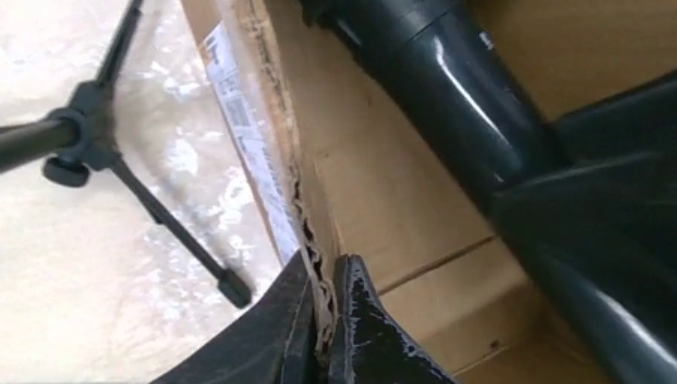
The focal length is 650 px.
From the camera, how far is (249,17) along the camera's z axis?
131mm

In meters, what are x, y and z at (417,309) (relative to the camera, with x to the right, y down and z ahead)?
(0.038, 0.056, 0.315)

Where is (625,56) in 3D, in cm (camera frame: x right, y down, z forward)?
(10.5, -5.0, 23.0)

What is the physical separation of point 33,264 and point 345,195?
0.188 metres

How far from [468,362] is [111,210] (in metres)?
0.204

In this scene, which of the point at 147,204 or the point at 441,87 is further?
the point at 147,204

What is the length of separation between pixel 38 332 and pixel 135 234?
8.4 centimetres

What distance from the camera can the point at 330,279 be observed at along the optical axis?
0.120 meters

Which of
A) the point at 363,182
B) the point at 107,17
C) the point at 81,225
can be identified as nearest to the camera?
the point at 363,182

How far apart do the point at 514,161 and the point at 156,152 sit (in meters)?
0.216

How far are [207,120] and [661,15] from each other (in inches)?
8.77

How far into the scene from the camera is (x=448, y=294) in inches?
12.54

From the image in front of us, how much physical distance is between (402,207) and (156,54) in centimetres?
14.9

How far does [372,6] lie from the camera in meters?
0.187

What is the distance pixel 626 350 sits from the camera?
0.187m

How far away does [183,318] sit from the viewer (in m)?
0.371

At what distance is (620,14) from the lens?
0.728 feet

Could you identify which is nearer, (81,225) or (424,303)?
(424,303)

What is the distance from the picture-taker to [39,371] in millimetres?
383

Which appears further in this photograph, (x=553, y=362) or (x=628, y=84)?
(x=553, y=362)

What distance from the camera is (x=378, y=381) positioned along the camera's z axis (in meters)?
0.077

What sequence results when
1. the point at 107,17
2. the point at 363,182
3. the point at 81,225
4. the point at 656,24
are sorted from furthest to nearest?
the point at 81,225 > the point at 107,17 > the point at 363,182 > the point at 656,24

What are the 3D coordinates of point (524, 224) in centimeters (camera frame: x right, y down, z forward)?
(5.7, 1.0, 19.6)
